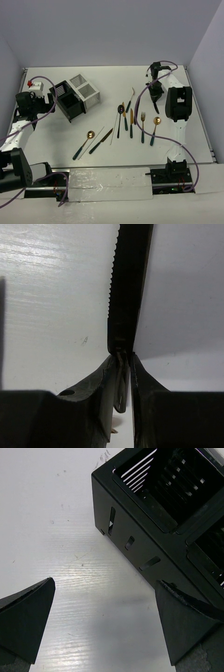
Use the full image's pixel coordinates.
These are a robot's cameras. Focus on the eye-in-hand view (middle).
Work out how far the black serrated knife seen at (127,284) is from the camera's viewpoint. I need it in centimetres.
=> Close to 10.0 centimetres.
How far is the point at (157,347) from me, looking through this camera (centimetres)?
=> 13.9 centimetres or so.
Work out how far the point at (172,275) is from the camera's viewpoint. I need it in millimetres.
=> Looks like 98 millimetres.
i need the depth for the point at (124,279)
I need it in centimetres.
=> Estimated at 9.8 centimetres.
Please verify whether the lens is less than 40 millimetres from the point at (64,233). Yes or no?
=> no
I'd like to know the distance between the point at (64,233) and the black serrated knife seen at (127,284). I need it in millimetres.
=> Around 39 millimetres, point to point.
